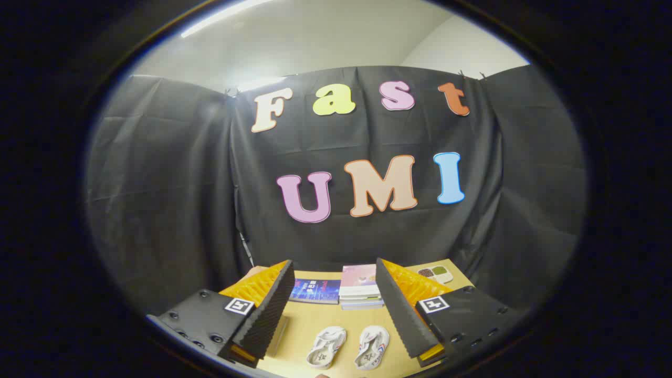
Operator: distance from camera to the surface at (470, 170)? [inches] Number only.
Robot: 31.4
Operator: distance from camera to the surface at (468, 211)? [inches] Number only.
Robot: 31.5
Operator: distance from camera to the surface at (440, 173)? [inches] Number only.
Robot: 32.9
